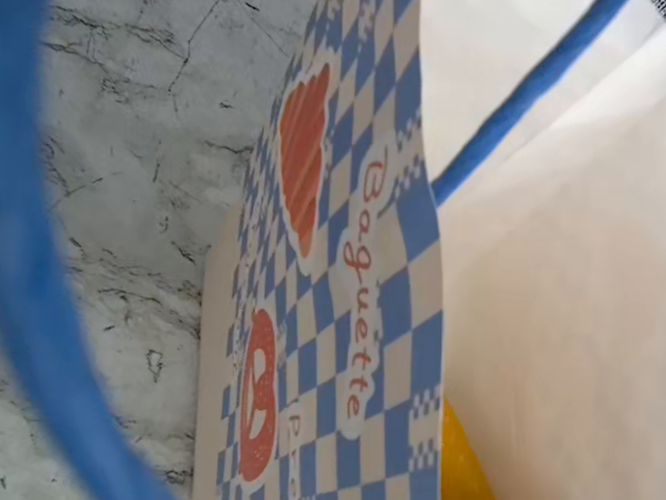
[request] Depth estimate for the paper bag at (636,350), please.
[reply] 8.3 inches.
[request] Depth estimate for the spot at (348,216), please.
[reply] 5.1 inches.
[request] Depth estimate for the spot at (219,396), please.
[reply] 10.2 inches.
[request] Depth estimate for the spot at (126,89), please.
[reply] 15.7 inches.
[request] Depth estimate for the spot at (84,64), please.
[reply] 15.6 inches.
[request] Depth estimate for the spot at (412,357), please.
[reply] 3.7 inches.
